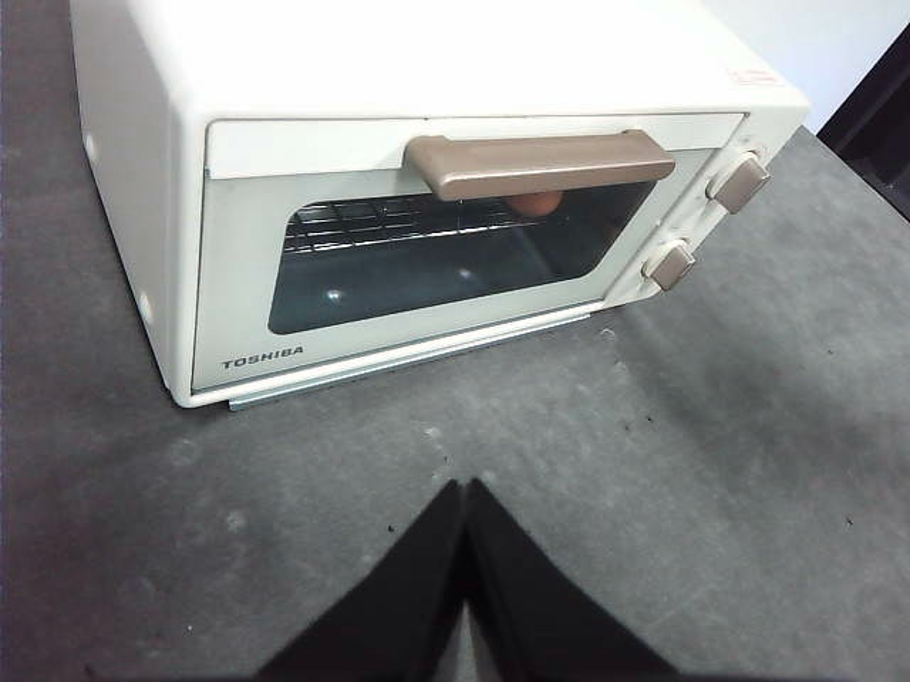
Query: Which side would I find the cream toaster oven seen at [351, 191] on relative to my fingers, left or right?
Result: left
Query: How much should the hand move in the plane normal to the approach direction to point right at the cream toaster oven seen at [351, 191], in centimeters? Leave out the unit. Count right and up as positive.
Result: (-4.7, 3.7)
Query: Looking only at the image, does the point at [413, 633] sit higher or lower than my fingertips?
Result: lower
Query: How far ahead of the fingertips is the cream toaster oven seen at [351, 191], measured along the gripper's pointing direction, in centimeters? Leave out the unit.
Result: 15.9
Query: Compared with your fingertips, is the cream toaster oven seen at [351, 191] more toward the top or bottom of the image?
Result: top
